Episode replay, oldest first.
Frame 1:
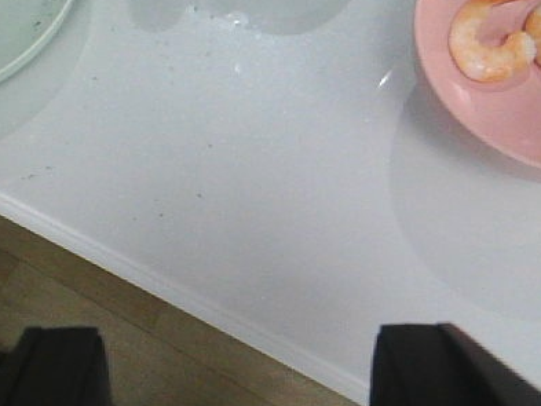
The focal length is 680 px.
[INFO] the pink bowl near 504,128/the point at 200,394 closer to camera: the pink bowl near 504,128
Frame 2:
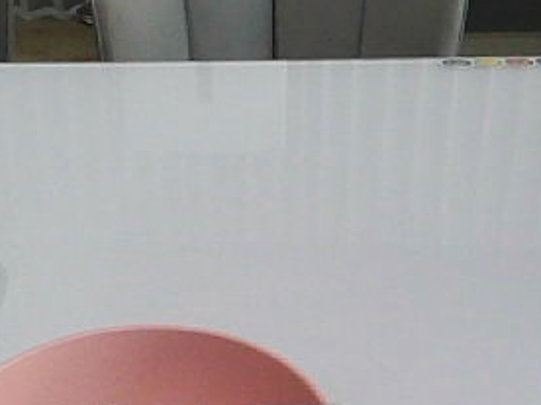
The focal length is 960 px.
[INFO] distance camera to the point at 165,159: 69.2 centimeters
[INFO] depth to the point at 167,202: 62.3 centimeters
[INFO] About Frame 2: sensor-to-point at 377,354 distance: 47.0 centimeters
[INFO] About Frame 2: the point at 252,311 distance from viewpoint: 50.4 centimeters
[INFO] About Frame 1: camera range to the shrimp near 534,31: 35.0 centimeters
